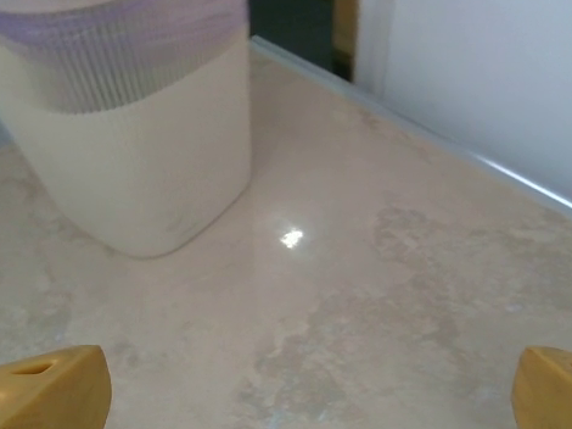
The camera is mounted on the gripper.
- Where along the depth axis is the spot at pixel (307, 190), counting from the camera? (Unit: cm)
- About 59.0cm
- quick q: the spot at pixel (113, 193) under 27cm from the cam?
- No
- how far the spot at pixel (307, 190) from the spot at pixel (352, 16)
(Unit: cm)
- About 34.9cm
- Let me know the depth of the spot at pixel (79, 101). (Unit: cm)
- About 36.1cm
- How far does the spot at pixel (352, 16) lie from the point of view of this shot? (Unit: cm)
- About 76.3cm
- What distance separates the spot at pixel (216, 176) from the camera? (Unit: cm)
- About 50.3cm
- Camera distance of the spot at pixel (222, 96)? (Unit: cm)
- About 44.2cm
- Guess how far the spot at pixel (55, 88) is from the lens. (Unit: cm)
- About 34.9cm
